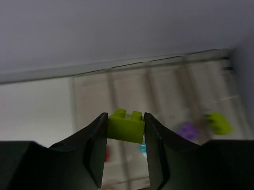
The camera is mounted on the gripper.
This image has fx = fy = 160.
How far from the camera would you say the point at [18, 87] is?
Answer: 37.5cm.
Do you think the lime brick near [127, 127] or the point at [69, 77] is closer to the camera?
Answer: The lime brick near [127, 127].
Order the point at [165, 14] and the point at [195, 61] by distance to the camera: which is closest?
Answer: The point at [165, 14].
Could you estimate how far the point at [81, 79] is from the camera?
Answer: 37.6cm.
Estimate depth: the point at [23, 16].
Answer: 23.9cm.
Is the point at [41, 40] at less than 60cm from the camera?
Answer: Yes.
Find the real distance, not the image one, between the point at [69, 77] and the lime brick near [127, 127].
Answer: 29.2cm.
